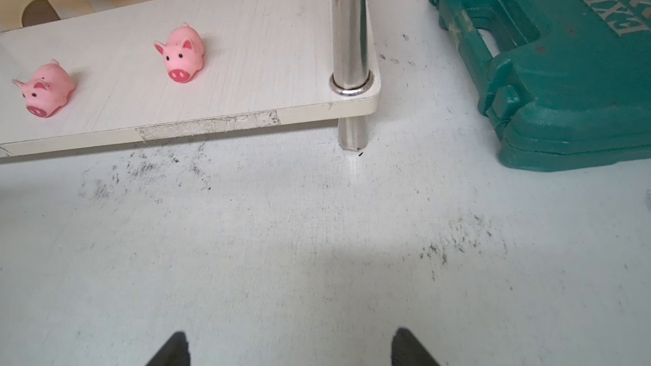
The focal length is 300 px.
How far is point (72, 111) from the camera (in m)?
0.296
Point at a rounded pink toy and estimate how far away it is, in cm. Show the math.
Location: (182, 50)
Edge pixels: (165, 65), (202, 42)
Size in pixels = √((202 - 165)² + (65 - 42)²) = 44 px
True size ≈ 3.8 cm
Distance from the camera = focal length · true size / size in pixels = 300 · 3.8 / 44 = 25.9 cm
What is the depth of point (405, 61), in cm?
32.1
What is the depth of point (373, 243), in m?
0.225
